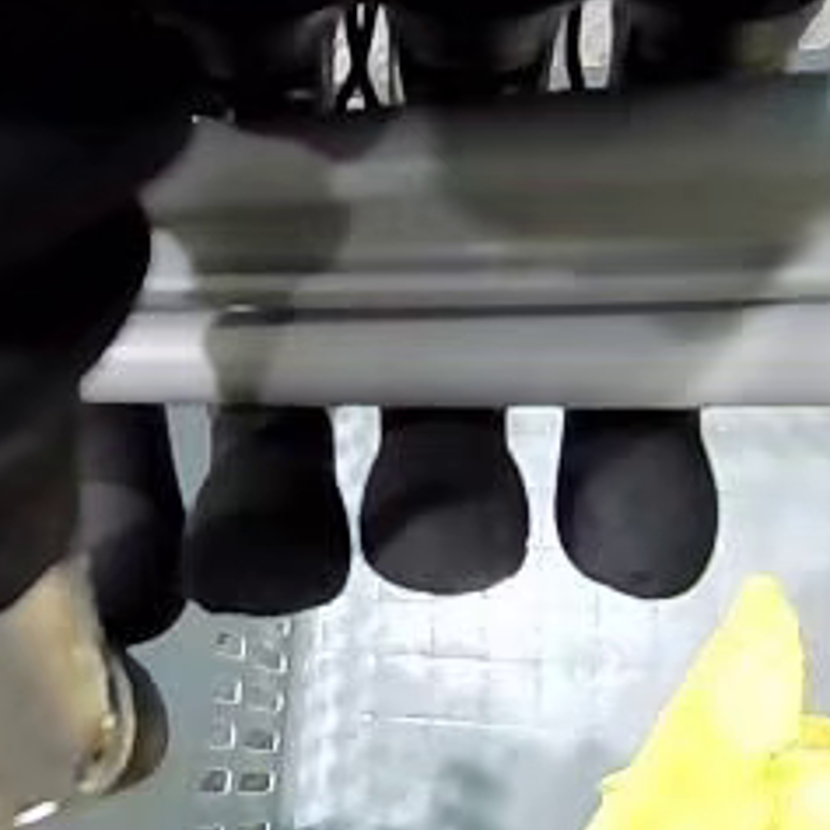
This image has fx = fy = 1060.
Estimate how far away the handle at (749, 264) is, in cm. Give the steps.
Actual size ≈ 2.5 cm
Edges: (748, 91), (750, 403)
Size in pixels = sqrt((750 - 748)^2 + (403 - 91)^2) = 312 px
Depth = focal length * actual size / size in pixels = 1060 * 2.5 / 312 = 8.5 cm
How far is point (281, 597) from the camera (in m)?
0.113
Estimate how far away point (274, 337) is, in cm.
9.6
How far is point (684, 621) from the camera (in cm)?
33.9
